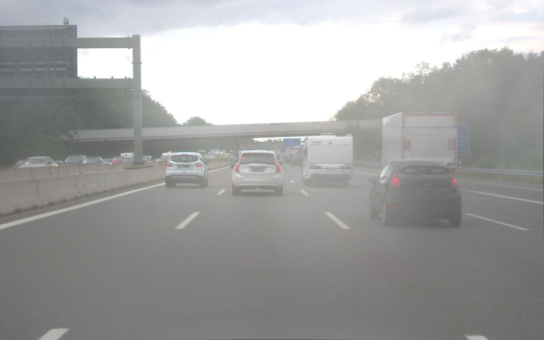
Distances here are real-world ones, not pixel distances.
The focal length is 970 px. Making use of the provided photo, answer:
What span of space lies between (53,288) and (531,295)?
5.31 meters

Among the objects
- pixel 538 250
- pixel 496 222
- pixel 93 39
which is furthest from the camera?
pixel 93 39

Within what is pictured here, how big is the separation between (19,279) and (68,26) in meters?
60.2

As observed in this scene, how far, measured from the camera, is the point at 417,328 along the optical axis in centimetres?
868

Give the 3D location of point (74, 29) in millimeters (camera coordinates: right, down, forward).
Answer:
(-14327, -9972, 71204)

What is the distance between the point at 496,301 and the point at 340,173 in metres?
36.5

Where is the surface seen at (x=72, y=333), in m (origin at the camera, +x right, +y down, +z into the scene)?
(-1.67, 1.41, 8.23)

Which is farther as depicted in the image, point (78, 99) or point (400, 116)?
point (78, 99)

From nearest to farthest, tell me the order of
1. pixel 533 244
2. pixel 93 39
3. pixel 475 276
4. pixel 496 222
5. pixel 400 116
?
pixel 475 276 < pixel 533 244 < pixel 496 222 < pixel 400 116 < pixel 93 39

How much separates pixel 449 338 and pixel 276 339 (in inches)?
58.1

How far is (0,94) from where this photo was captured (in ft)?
234

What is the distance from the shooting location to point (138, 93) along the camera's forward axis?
230ft

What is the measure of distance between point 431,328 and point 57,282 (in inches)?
195

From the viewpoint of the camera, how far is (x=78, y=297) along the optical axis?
1035cm

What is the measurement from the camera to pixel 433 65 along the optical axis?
139 feet

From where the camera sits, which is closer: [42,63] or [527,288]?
[527,288]

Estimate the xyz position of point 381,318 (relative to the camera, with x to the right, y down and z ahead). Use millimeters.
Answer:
(1054, 1435, 9211)

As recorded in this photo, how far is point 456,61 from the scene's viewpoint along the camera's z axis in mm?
42203

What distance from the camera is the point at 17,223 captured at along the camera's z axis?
68.7 ft

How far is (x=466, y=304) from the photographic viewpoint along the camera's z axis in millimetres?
10033

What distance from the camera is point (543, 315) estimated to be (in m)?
9.50

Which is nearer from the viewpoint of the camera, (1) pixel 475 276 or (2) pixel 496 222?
(1) pixel 475 276

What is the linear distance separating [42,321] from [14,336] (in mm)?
743
